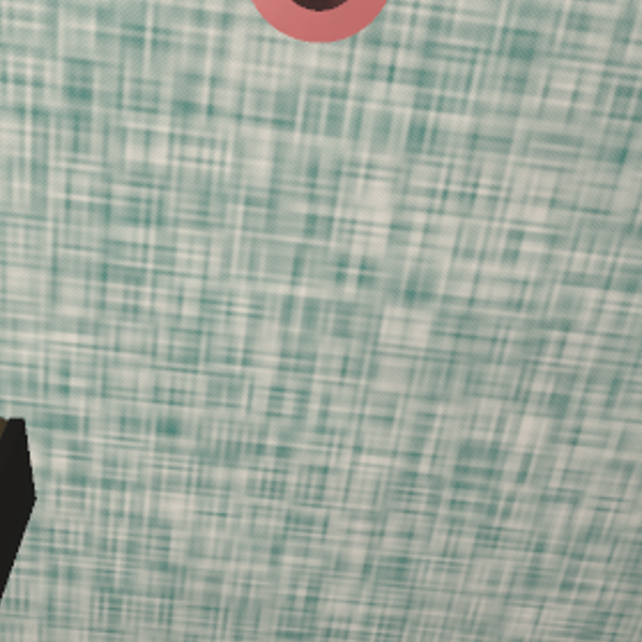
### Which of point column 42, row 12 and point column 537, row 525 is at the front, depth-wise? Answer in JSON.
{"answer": "point column 42, row 12"}

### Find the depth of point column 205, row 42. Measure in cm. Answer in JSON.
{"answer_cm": 43.0}

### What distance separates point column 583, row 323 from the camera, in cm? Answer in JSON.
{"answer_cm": 50.5}

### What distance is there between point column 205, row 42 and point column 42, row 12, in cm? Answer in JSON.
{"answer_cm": 6.8}

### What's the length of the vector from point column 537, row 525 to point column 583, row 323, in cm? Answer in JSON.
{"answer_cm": 12.9}

